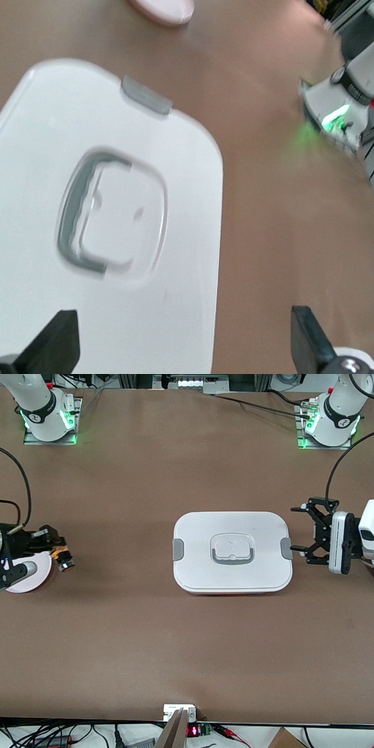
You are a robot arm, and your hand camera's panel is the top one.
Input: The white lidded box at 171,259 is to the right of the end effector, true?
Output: Nope
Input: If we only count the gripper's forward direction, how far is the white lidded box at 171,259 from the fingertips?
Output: 0.182 meters
